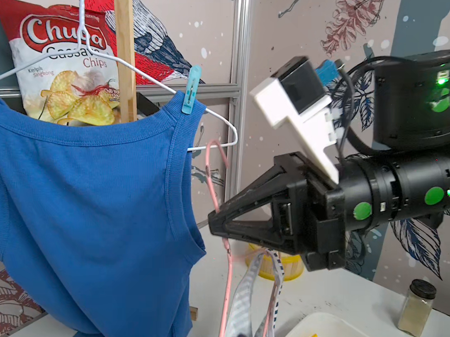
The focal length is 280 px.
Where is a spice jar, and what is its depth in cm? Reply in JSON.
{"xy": [417, 306], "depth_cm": 56.2}
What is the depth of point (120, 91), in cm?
44.2
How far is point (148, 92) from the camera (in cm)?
62.8
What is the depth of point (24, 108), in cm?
44.2
